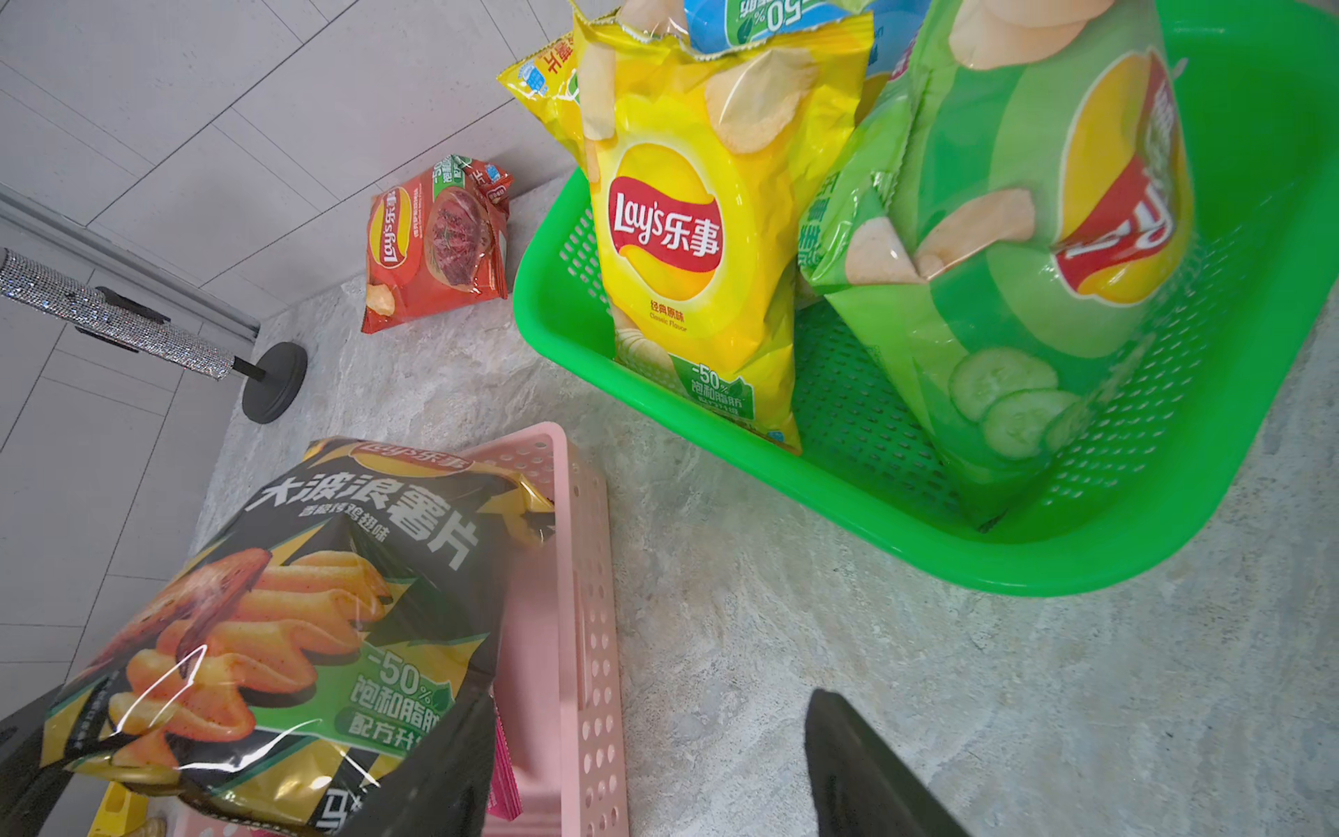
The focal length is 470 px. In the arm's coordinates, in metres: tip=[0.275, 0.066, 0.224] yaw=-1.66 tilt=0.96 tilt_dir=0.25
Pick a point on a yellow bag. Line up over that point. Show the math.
Yellow bag: pixel (713, 134)
Where the gripper would land: (812, 684)
Offset right in the picture ~ 0.011 m (as if seen from straight overhead; perspective puts the point's pixel left of the landing spot)
Offset up in the picture ~ 0.200 m
Picture right, in the arm's axes = (cos(yaw), sin(yaw)) = (cos(-1.66), sin(-1.66)) = (-0.089, -0.996)
Picture up, in the arm's axes = (-sin(yaw), cos(yaw)) = (0.996, -0.089)
Move = offset right * picture right + offset up * picture up = 0.011 * (-0.089, -0.996) + 0.200 * (0.996, -0.089) = (0.198, -0.029) m
New position = tip + move = (0.275, 0.066) + (0.198, -0.029) = (0.473, 0.037) m
Length of the move = sqrt(0.198**2 + (-0.029)**2) = 0.200 m
Already lined up (within 0.02 m)? 0.200 >= 0.02, so no
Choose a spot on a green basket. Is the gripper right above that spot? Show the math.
Green basket: pixel (1132, 489)
Where the gripper would land: (812, 684)
Offset right in the picture ~ 0.134 m
Offset up in the picture ~ 0.064 m
Picture right, in the arm's axes = (cos(yaw), sin(yaw)) = (cos(-1.66), sin(-1.66)) = (-0.089, -0.996)
Picture up, in the arm's axes = (-sin(yaw), cos(yaw)) = (0.996, -0.089)
Move = offset right * picture right + offset up * picture up = 0.134 * (-0.089, -0.996) + 0.064 * (0.996, -0.089) = (0.052, -0.139) m
New position = tip + move = (0.275, 0.066) + (0.052, -0.139) = (0.327, -0.073) m
Length of the move = sqrt(0.052**2 + (-0.139)**2) = 0.148 m
Lined up (within 0.02 m)? 0.148 >= 0.02, so no
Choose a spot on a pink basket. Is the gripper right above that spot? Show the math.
Pink basket: pixel (569, 594)
Where the gripper would land: (812, 684)
Offset right in the picture ~ -0.114 m
Offset up in the picture ~ 0.041 m
Picture right, in the arm's axes = (cos(yaw), sin(yaw)) = (cos(-1.66), sin(-1.66)) = (-0.089, -0.996)
Picture up, in the arm's axes = (-sin(yaw), cos(yaw)) = (0.996, -0.089)
Move = offset right * picture right + offset up * picture up = -0.114 * (-0.089, -0.996) + 0.041 * (0.996, -0.089) = (0.051, 0.110) m
New position = tip + move = (0.275, 0.066) + (0.051, 0.110) = (0.326, 0.176) m
Length of the move = sqrt(0.051**2 + 0.110**2) = 0.121 m
Lined up (within 0.02 m)? 0.121 >= 0.02, so no
